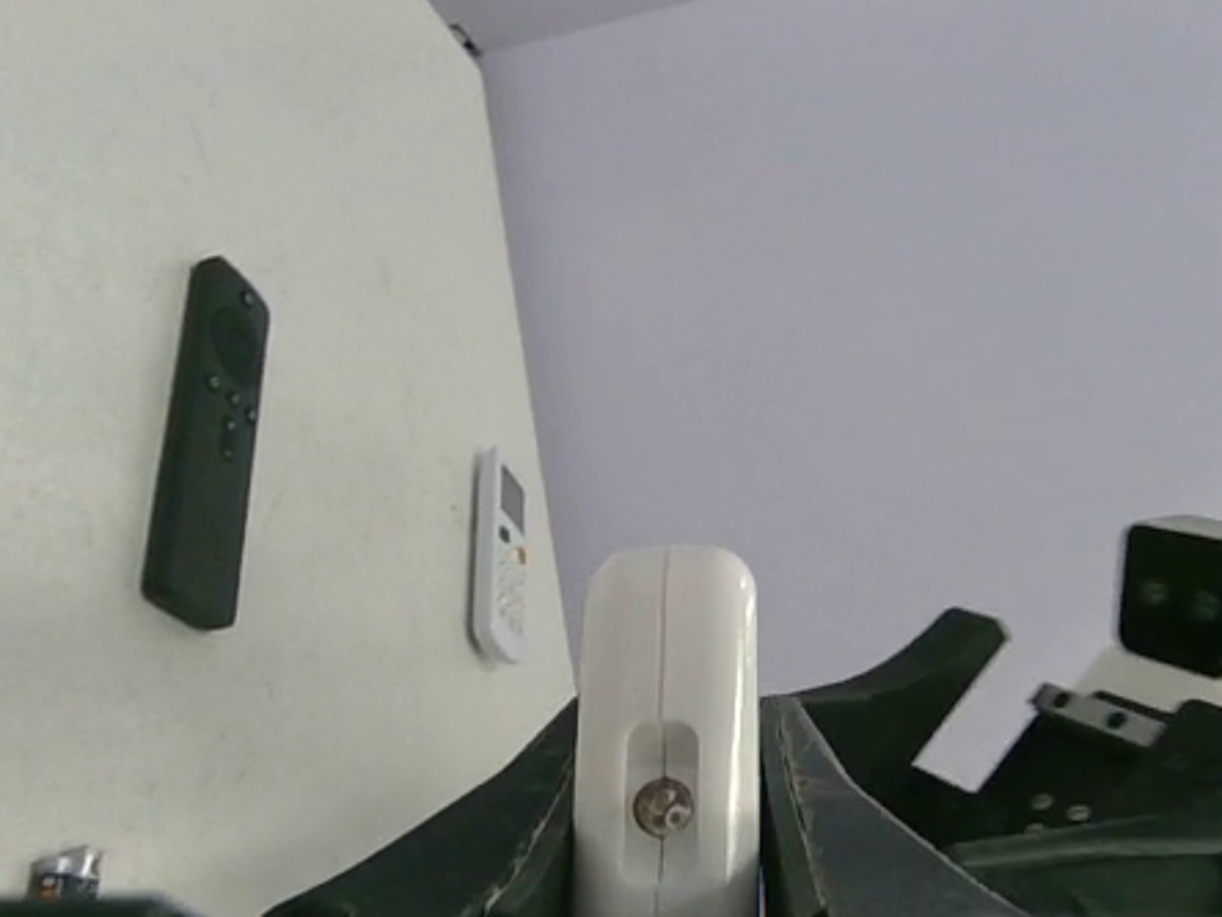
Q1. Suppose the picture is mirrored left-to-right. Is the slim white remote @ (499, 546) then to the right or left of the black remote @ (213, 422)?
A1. Left.

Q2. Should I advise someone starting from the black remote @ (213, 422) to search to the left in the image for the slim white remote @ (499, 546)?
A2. No.

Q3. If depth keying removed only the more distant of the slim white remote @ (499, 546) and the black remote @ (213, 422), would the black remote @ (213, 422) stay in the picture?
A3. Yes.

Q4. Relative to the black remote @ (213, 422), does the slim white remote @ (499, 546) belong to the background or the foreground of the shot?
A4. The background.

